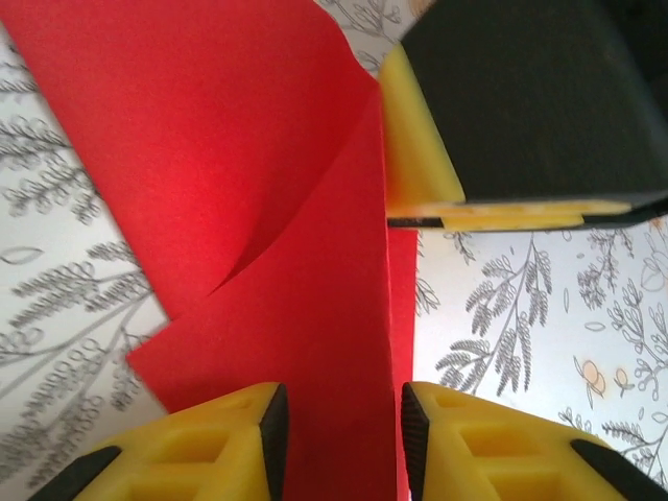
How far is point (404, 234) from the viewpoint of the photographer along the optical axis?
0.447 ft

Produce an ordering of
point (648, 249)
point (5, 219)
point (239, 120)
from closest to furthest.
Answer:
1. point (5, 219)
2. point (239, 120)
3. point (648, 249)

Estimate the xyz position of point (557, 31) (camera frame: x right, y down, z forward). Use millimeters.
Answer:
(38, -38, 70)

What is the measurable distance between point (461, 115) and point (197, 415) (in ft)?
0.242

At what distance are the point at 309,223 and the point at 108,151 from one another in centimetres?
5.4

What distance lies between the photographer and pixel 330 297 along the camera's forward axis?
103 mm

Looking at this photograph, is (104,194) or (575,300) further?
(575,300)

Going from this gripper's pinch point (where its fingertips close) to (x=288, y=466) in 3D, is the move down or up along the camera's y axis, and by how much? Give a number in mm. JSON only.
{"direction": "down", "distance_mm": 18}

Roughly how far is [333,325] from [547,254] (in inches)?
4.65

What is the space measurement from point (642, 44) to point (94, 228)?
11.7cm

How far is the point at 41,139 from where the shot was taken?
0.320 ft

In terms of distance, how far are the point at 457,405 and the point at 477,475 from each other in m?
0.022

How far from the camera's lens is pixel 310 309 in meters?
0.103

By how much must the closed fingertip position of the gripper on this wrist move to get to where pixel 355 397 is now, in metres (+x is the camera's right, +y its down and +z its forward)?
(0.002, 0.000, 0.003)

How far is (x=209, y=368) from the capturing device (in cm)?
9.5

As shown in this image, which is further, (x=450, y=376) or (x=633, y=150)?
(x=450, y=376)

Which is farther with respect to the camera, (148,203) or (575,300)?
(575,300)

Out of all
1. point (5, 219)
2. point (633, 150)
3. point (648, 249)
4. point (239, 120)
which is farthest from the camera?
point (648, 249)

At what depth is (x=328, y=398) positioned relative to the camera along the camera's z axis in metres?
0.098

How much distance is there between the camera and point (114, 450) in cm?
6.3

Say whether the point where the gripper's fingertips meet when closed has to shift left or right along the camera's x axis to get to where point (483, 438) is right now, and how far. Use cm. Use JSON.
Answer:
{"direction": "right", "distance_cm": 2.4}

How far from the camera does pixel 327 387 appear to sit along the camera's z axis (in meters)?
0.099

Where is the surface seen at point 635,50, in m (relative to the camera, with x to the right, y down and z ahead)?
(0.050, -0.034, 0.067)

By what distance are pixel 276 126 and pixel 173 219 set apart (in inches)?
1.71

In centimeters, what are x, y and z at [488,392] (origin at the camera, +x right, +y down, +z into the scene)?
(5.0, 4.7, 13.4)

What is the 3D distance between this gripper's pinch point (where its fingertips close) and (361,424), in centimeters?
0.8

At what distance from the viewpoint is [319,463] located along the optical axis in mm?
98
